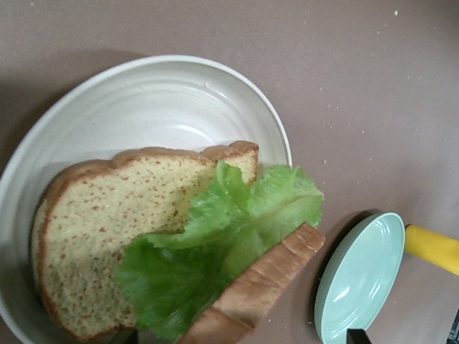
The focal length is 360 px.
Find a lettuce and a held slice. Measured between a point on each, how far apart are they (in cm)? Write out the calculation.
Lettuce: at (210, 250), depth ≈ 22.1 cm
Held slice: at (227, 327), depth ≈ 14.6 cm
Difference across the image ≈ 2.9 cm
Depth difference = 22.1 − 14.6 = 7.5 cm
Straight-line distance = √(difference across the image² + depth difference²) = √(2.9² + 7.5²) = 8.0 cm
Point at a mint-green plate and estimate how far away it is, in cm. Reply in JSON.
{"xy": [360, 282], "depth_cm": 51.6}
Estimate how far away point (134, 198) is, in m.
0.200
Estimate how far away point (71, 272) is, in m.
0.186
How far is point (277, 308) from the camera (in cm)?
38.7
